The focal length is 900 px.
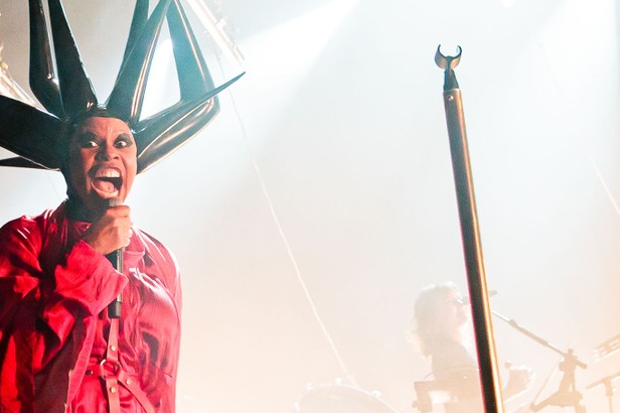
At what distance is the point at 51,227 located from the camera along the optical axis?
2.04 m

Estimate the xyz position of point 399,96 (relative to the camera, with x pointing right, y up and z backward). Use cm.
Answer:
(72, 90, -742)

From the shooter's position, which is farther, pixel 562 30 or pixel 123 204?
pixel 562 30

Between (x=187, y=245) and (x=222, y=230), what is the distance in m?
0.33

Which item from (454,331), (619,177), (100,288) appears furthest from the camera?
(619,177)

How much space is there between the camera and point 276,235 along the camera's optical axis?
7643mm

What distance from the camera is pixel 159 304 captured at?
81.4 inches

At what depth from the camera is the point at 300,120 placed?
7533mm

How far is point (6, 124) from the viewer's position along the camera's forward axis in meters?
2.03

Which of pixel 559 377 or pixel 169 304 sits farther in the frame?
pixel 559 377

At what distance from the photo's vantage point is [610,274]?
7.12 m

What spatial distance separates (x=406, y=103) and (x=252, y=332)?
7.53ft

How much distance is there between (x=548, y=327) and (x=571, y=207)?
0.97 m

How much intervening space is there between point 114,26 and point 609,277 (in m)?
4.26

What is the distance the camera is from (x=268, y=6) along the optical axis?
7507 mm

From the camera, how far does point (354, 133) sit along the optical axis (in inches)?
295

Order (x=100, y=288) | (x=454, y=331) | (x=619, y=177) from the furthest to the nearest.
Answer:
(x=619, y=177) > (x=454, y=331) > (x=100, y=288)

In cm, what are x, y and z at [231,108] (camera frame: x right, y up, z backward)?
(-64, 81, -741)

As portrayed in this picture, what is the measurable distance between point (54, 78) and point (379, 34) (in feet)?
17.7

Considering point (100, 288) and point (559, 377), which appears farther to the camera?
point (559, 377)

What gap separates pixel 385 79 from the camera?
7.43 meters

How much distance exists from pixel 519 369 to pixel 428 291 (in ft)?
1.86

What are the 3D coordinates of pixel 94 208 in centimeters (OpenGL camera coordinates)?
(-49, 0, -204)
